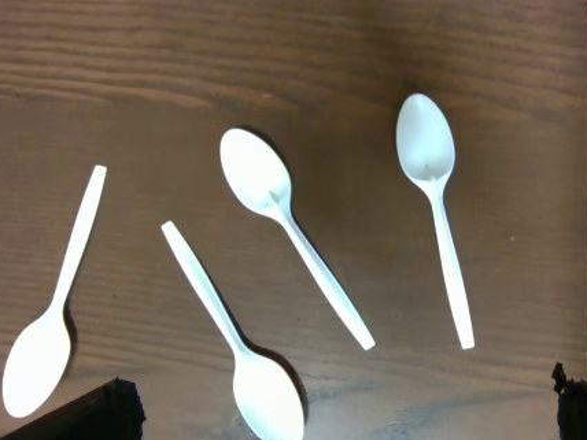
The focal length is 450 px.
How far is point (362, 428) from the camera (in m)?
0.288
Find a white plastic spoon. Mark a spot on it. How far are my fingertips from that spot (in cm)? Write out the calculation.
Where the fingertips would meet: pixel (341, 405), depth ≈ 9.5 cm
White plastic spoon: pixel (425, 143), depth ≈ 29.4 cm
Forward = object depth − fingertip depth = 29.4 − 9.5 = 19.9 cm
Right of the fingertips ≈ 5.4 cm
Down from the fingertips ≈ -10.3 cm
Straight-line distance = √(forward² + right² + down²) = √(19.9² + 5.4² + (-10.3)²) = 23.0 cm
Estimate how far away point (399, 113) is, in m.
0.308
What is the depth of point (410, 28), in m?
0.315
